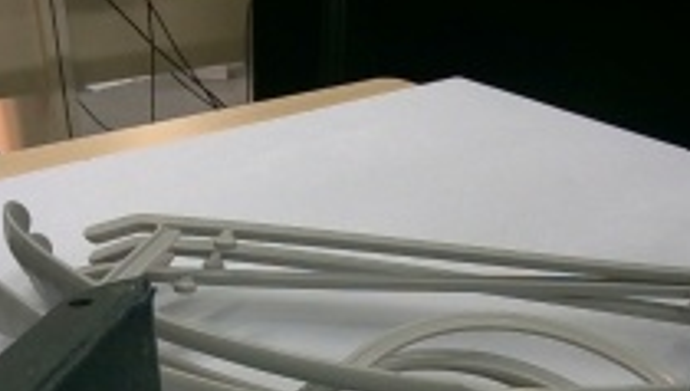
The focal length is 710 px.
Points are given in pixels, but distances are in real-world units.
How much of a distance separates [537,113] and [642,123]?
1.656 ft

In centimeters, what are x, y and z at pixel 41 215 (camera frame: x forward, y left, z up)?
(42.1, 17.7, -1.2)

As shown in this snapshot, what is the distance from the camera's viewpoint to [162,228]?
1.145 ft

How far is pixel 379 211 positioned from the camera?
448 mm

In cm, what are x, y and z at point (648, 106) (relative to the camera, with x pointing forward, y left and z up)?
(105.8, -45.3, 13.1)

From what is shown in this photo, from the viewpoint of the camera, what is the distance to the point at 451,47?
1355 millimetres

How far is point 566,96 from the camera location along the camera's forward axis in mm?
1171

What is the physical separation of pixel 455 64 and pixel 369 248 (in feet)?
3.482

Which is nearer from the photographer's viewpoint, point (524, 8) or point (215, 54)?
point (524, 8)

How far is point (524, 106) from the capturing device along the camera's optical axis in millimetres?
662

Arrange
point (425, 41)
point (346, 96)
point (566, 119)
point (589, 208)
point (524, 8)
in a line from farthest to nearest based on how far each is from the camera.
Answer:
point (425, 41) → point (524, 8) → point (346, 96) → point (566, 119) → point (589, 208)

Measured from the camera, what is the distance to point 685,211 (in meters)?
0.467

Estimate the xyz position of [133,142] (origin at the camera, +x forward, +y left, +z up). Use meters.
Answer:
(0.578, 0.168, 0.041)

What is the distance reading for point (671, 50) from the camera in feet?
3.339

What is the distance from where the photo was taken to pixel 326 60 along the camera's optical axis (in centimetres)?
161.6

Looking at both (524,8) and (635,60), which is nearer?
(635,60)

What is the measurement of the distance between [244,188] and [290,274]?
13.9 cm

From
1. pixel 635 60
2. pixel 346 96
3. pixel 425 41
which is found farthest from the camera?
pixel 425 41

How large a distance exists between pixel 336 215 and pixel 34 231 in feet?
0.569

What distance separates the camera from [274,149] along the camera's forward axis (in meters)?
0.535

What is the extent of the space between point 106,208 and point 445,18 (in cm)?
103.6

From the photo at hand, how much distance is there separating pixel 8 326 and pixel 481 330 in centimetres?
21.0

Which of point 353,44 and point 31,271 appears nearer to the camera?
point 31,271
